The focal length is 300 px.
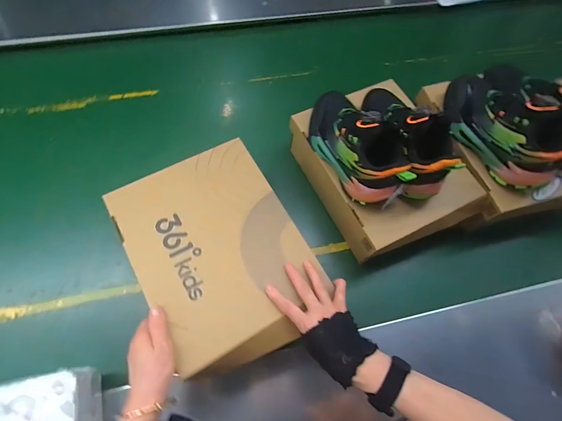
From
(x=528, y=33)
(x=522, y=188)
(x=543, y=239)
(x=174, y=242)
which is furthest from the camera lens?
(x=528, y=33)

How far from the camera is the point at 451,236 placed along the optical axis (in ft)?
2.046

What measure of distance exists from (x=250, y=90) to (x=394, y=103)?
1.206 feet

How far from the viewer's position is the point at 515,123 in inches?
18.87

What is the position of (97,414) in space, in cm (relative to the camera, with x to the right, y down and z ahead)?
(-25.3, 28.1, 41.4)

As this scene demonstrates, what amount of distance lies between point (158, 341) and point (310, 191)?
1.419 ft

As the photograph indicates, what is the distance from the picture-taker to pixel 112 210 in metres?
0.455

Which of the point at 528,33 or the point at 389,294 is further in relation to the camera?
the point at 528,33

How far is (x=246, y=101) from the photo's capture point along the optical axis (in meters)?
0.731

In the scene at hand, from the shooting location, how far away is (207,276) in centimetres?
42.8

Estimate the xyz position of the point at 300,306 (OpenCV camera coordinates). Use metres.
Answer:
(0.028, 0.135, 0.423)

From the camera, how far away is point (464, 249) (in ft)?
2.126

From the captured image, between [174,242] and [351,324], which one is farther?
[174,242]

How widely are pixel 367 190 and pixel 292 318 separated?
0.739ft

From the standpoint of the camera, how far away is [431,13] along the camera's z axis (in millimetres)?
891

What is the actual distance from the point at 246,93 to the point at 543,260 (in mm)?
815

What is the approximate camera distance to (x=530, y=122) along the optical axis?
0.461 meters

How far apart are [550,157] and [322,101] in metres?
0.364

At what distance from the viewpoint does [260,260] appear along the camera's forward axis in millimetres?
453

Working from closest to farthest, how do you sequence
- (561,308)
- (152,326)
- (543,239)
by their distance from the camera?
(152,326) → (561,308) → (543,239)

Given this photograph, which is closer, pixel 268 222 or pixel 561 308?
pixel 268 222

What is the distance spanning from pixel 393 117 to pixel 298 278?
1.028 ft

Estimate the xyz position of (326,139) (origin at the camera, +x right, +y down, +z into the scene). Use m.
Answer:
(0.077, -0.119, 0.506)
